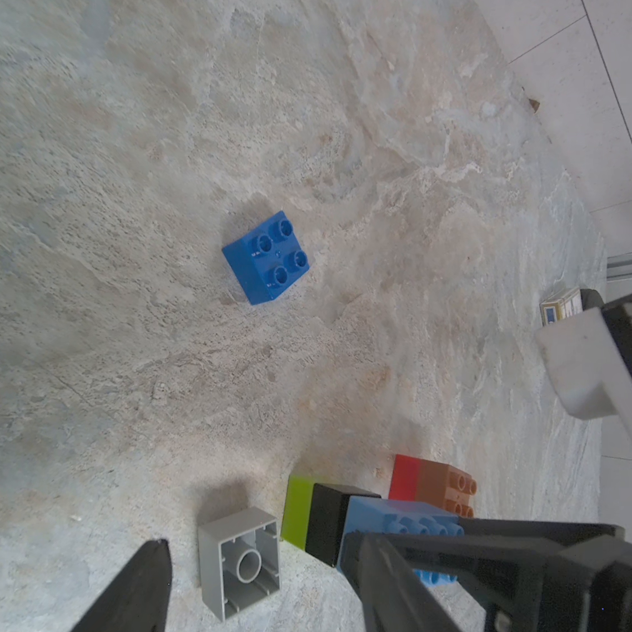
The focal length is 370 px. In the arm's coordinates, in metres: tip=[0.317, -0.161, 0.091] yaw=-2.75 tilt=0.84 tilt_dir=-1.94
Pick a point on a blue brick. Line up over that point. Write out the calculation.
Blue brick: at (265, 259)
Spot straight below the gripper: (154, 486)
Gap right in the image: about 0.043 m
Gap up in the image: about 0.095 m
Image right, in the arm's axes = (cos(yaw), sin(yaw)) = (cos(-2.75), sin(-2.75)) = (-0.924, -0.382)
Image up, in the arm's axes = (-sin(yaw), cos(yaw)) = (0.382, -0.924)
Move = gap right * image right + gap up * image up = 0.043 * (-0.924, -0.382) + 0.095 * (0.382, -0.924) = (-0.003, -0.104) m
Goal = tip + move = (0.317, -0.161) + (-0.003, -0.104) = (0.314, -0.265) m
Distance to move = sqrt((-0.003)^2 + (-0.104)^2) = 0.104 m
Lined up already (within 0.02 m)? 0.104 >= 0.02, so no
